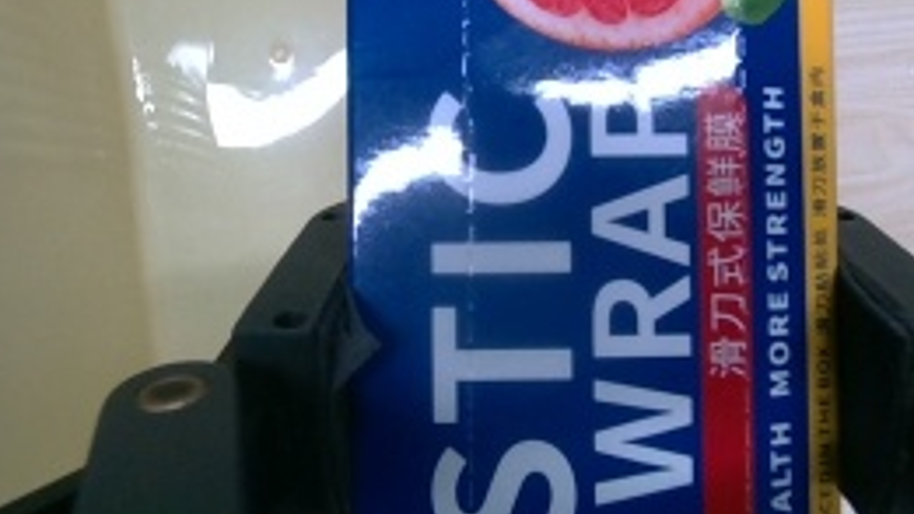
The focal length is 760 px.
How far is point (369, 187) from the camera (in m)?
0.082
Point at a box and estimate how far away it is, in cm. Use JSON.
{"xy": [593, 5], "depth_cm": 8.3}
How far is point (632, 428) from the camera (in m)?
0.081
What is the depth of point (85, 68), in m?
0.299
